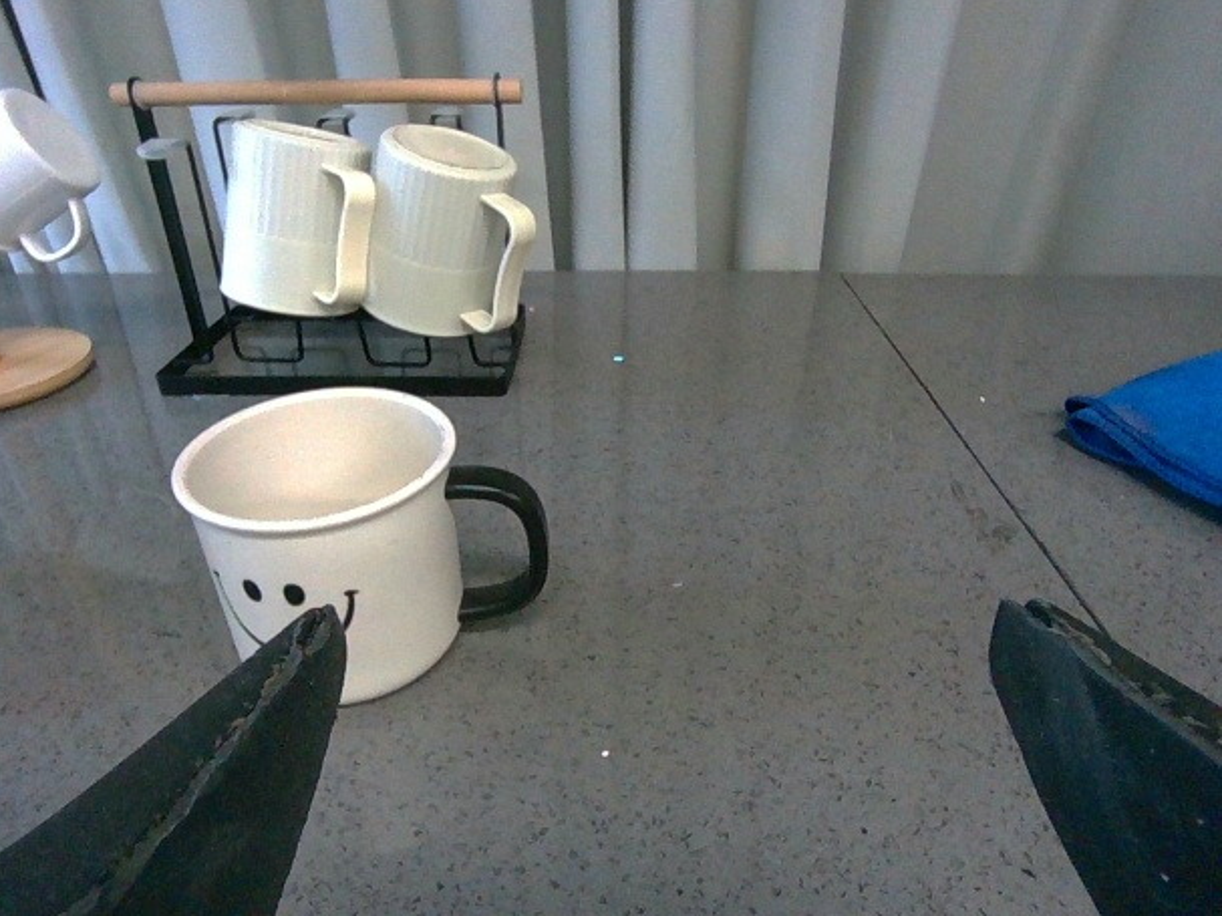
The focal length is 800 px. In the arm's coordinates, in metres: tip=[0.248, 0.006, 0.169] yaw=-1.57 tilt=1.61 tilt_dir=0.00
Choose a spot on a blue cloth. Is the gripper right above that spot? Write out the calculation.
Blue cloth: at (1162, 423)
Where the gripper would land: below the image
Gap right in the image ≈ 0.295 m
Gap up in the image ≈ 0.301 m
Image right, in the arm's axes = (cos(yaw), sin(yaw)) = (cos(-1.57), sin(-1.57)) = (0.001, -1.000)
Image up, in the arm's axes = (-sin(yaw), cos(yaw)) = (1.000, 0.001)
Move = gap right × image right + gap up × image up = 0.295 × (0.001, -1.000) + 0.301 × (1.000, 0.001) = (0.301, -0.295) m
Goal = tip + move = (0.248, 0.006) + (0.301, -0.295) = (0.549, -0.289) m
Distance to move = √(0.301² + (-0.295)²) = 0.421 m
Lined up (within 0.02 m)? 0.421 ≥ 0.02, so no
